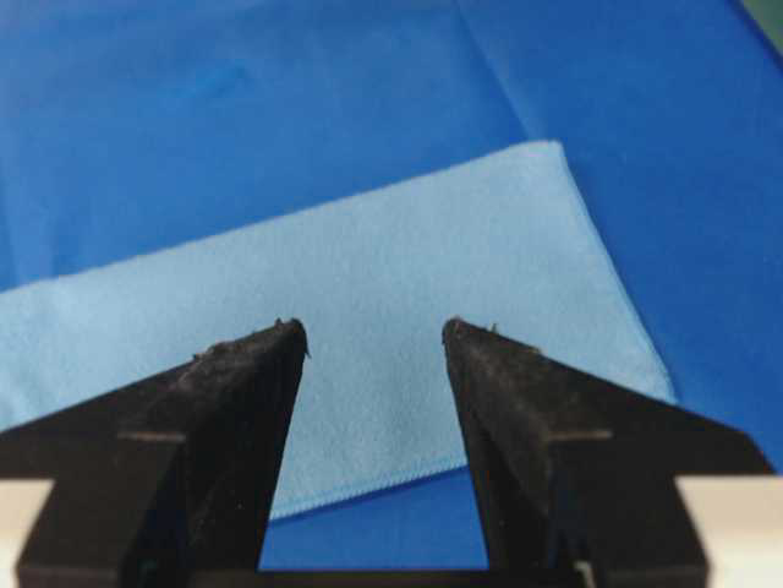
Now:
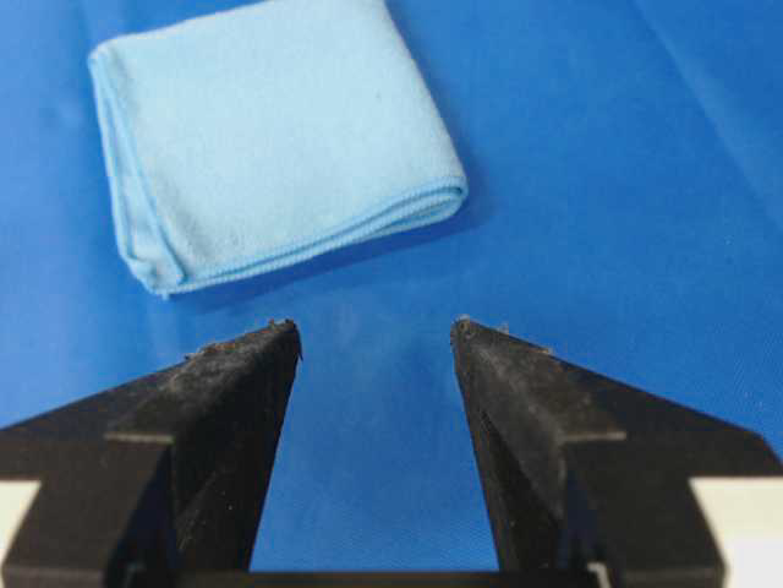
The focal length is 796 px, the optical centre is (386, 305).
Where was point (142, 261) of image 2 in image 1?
hidden
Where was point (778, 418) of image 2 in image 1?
out of view
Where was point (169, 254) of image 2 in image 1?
hidden
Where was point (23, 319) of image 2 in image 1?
out of view
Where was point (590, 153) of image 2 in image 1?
hidden
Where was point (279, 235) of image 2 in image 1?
hidden
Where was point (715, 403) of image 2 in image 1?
out of view
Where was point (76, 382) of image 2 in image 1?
out of view
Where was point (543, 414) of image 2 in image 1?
on the gripper
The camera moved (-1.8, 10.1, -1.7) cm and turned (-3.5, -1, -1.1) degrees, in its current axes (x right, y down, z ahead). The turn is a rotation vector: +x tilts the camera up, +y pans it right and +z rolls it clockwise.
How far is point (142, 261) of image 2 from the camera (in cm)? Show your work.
In image 1: hidden, so can't triangulate
Estimated depth ≈ 33.7 cm
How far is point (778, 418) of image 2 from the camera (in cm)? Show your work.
In image 1: out of view, so can't triangulate
Estimated depth ≈ 29.7 cm
